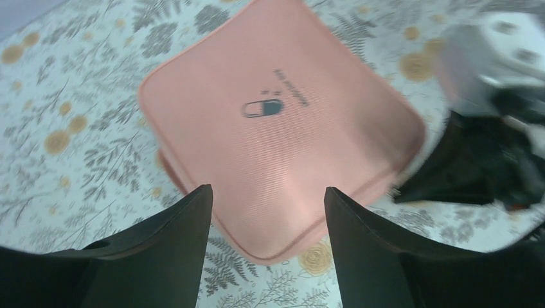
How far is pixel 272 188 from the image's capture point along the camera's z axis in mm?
253

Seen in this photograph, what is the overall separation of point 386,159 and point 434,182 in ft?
0.16

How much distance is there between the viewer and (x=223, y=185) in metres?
0.26

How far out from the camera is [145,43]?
44.2 cm

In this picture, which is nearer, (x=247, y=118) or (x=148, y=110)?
(x=247, y=118)

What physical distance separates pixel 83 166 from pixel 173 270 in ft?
1.28

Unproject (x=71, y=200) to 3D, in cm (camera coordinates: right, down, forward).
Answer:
(-28.4, 6.1, 38.2)

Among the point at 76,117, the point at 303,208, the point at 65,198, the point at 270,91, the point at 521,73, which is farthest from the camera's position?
the point at 76,117

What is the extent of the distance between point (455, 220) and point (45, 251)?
0.53m

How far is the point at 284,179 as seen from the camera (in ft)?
0.84

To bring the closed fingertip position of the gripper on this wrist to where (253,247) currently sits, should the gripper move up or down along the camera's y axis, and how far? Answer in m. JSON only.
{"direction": "down", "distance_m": 0.061}

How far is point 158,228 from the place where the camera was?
0.09 meters

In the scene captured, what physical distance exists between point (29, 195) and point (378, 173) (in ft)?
1.54

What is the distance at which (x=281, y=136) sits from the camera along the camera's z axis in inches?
10.34

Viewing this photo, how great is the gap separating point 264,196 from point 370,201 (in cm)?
9.6

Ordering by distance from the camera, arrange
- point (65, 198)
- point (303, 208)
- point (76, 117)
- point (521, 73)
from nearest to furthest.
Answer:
point (521, 73), point (303, 208), point (65, 198), point (76, 117)

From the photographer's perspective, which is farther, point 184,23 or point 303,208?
point 184,23

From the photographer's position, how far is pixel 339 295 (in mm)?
315

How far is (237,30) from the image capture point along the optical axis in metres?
0.30

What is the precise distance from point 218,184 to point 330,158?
10.7 cm

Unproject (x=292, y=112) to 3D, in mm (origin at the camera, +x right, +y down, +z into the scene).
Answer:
(18, -43, 266)

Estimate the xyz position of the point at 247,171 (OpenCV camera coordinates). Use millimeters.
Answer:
(-25, 14, 257)

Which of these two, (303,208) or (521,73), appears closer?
(521,73)

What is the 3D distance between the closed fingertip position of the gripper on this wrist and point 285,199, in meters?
0.10

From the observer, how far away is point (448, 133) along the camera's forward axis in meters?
0.20

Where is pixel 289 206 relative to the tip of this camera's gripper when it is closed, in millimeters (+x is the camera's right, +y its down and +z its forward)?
(16, 26, 101)

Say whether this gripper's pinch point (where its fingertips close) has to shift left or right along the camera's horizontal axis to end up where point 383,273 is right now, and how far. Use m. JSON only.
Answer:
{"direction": "right", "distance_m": 0.031}
